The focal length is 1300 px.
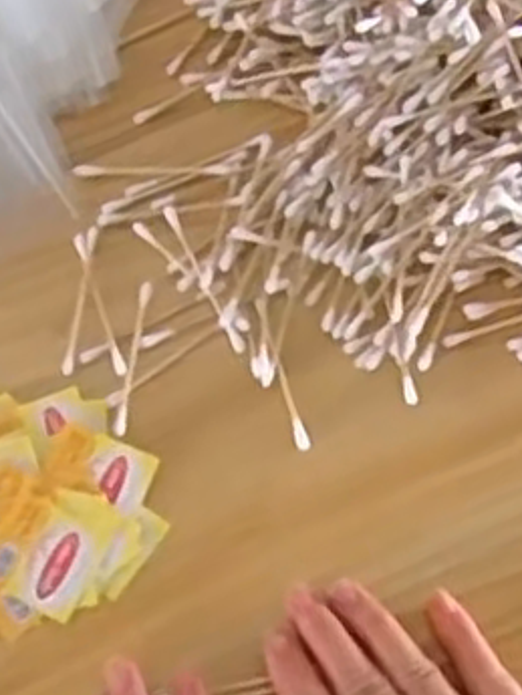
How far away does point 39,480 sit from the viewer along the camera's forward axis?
537 millimetres

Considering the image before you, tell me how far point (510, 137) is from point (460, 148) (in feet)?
0.07

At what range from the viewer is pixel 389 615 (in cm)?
51.4

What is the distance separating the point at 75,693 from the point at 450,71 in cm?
31.1

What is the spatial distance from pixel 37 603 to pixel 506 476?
0.20 meters

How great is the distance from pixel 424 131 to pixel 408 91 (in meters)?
0.02

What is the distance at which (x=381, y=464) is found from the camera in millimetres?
552

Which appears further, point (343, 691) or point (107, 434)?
point (107, 434)

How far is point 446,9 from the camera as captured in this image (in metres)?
0.58

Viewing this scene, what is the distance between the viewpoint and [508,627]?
0.54m

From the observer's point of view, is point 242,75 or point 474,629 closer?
point 474,629

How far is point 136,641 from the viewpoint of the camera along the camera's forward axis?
517mm

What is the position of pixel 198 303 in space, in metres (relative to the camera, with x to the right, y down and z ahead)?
(-0.028, -0.020, 0.576)

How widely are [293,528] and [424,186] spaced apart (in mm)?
165

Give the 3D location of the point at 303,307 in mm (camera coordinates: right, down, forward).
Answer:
(19, -18, 579)

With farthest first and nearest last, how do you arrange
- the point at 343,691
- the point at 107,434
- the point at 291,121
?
the point at 291,121 → the point at 107,434 → the point at 343,691

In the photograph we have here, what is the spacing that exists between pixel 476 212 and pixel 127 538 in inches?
7.89

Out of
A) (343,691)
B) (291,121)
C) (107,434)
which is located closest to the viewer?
(343,691)

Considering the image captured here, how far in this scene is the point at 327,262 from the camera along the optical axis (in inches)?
22.82

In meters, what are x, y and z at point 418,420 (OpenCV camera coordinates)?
(0.067, 0.031, 0.558)

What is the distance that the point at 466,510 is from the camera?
54.9 centimetres

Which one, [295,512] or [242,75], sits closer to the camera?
[295,512]

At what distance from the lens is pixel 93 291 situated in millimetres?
580
